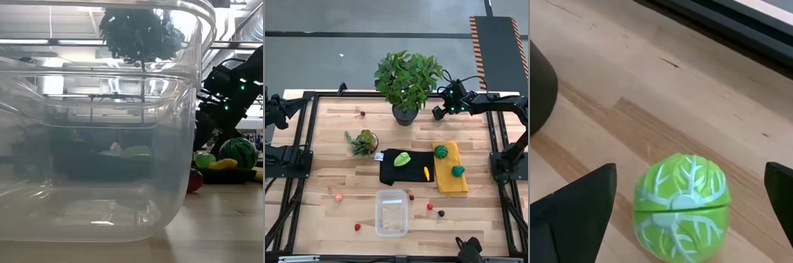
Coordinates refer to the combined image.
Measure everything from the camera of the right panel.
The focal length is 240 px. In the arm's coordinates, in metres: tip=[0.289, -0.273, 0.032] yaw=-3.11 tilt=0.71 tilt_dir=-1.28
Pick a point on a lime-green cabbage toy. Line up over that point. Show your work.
Lime-green cabbage toy: at (681, 207)
Spot straight below the gripper: (694, 172)
Gap right in the picture ≈ -0.006 m
Gap up in the picture ≈ -0.015 m
Picture right, in the arm's axes = (cos(yaw), sin(yaw)) = (cos(-3.11), sin(-3.11)) = (-1.000, -0.032)
Picture up, in the arm's axes = (-sin(yaw), cos(yaw)) = (0.032, -1.000)
Move = gap right × picture right + gap up × picture up = -0.006 × (-1.000, -0.032) + (-0.015) × (0.032, -1.000) = (0.006, 0.015) m
Target = tip + move = (0.289, -0.273) + (0.006, 0.015) = (0.295, -0.258) m
Distance to move = √(0.006² + 0.015²) = 0.016 m
Lined up to begin with (within 0.02 m)? 0.016 < 0.02, so yes
